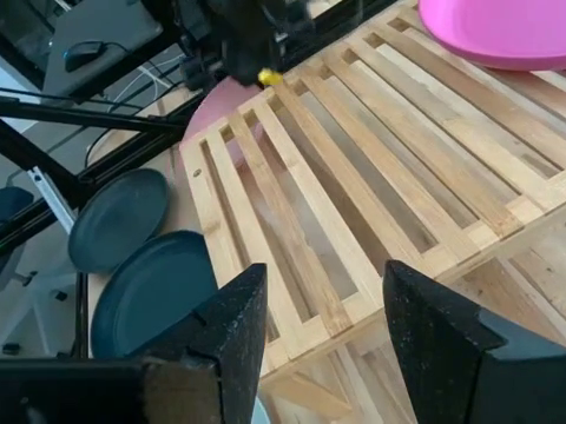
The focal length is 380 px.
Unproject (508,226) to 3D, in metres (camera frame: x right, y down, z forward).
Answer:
(0.125, 0.008, 0.208)

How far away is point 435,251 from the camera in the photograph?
21.8 centimetres

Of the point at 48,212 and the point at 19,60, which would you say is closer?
the point at 48,212

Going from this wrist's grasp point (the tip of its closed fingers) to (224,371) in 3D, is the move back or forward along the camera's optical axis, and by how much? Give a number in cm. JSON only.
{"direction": "back", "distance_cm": 4.8}

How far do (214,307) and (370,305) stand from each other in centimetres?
16.0

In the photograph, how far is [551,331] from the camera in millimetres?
308

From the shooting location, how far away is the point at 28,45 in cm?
325.5

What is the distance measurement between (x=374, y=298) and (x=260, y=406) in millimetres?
212

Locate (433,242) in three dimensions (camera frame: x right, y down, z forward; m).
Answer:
(0.093, 0.018, 0.233)

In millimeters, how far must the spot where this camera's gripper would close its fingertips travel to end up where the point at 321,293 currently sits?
129

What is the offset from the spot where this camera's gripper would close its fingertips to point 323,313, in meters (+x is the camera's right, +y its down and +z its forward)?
(0.011, 0.042, 0.117)

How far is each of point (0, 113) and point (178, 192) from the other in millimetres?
299

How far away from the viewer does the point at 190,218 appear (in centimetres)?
56.6

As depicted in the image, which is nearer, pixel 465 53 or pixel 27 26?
pixel 465 53

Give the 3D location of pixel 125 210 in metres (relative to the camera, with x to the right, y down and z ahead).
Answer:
(-0.259, -0.003, 0.635)

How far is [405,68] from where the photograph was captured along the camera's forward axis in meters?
0.321

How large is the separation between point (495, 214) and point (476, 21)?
0.577 feet

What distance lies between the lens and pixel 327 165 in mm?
287

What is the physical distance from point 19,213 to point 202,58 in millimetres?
553

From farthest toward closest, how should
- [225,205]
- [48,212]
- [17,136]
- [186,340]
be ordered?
[48,212] → [17,136] → [225,205] → [186,340]

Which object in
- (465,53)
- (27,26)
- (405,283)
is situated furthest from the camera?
(27,26)

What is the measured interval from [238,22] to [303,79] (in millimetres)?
86

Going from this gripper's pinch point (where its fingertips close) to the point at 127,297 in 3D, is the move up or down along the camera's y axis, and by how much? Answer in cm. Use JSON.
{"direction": "down", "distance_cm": 9.7}

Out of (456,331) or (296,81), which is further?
(296,81)

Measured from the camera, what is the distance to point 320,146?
0.302 m

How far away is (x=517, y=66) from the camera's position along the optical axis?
0.826ft

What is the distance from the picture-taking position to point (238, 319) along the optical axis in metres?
0.070
